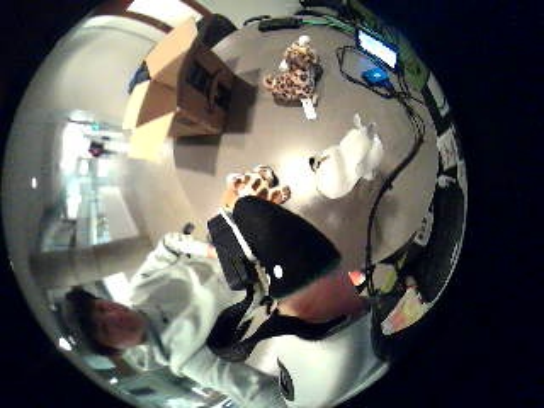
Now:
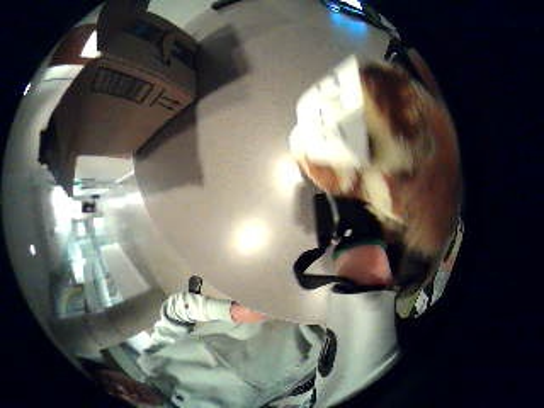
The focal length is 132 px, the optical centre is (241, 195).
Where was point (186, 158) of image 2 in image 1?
[211, 160]
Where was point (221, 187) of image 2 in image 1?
[223, 179]
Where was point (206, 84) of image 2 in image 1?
[231, 125]
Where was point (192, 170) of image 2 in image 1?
[213, 167]
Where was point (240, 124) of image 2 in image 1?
[237, 157]
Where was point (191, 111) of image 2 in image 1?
[217, 137]
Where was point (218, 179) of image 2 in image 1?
[222, 176]
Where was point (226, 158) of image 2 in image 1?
[228, 169]
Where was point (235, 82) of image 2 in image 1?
[243, 133]
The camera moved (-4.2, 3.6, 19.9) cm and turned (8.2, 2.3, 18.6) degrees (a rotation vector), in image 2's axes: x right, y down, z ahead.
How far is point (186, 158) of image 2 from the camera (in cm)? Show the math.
In image 1: (211, 160)
Lens distortion: small
Corrected for the turn = (211, 160) rotated by (-8.2, -2.3, -18.6) degrees = (200, 191)
Parallax in y = 191 − 158 = 33 px
Pixels from centre = 191 − 195 = -4 px
Depth = (focal length × move down − pixels from centre × move ahead) ÷ parallax = (132 × 3.6 − (-4) × 19.9) ÷ 33 = (475.2 − (-79.6)) ÷ 33 = 554.8 ÷ 33 = 16.8 cm
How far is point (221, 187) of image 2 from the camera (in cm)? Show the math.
In image 1: (223, 179)
Lens distortion: small
Corrected for the turn = (223, 179) rotated by (-8.2, -2.3, -18.6) degrees = (217, 205)
Parallax in y = 205 − 187 = 18 px
Pixels from centre = 205 − 195 = 10 px
Depth = (focal length × move down − pixels from centre × move ahead) ÷ parallax = (132 × 3.6 − 10 × 19.9) ÷ 18 = (475.2 − 199) ÷ 18 = 276.2 ÷ 18 = 15.3 cm
